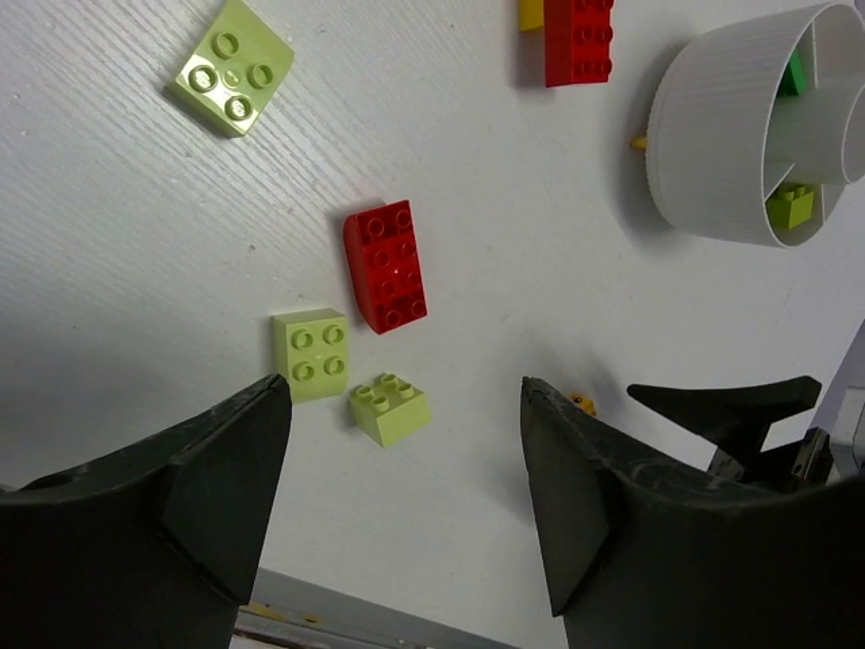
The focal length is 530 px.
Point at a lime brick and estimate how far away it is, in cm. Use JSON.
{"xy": [311, 338], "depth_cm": 24.9}
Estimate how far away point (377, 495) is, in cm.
32.4
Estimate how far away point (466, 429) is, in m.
0.355
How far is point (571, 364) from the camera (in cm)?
40.3
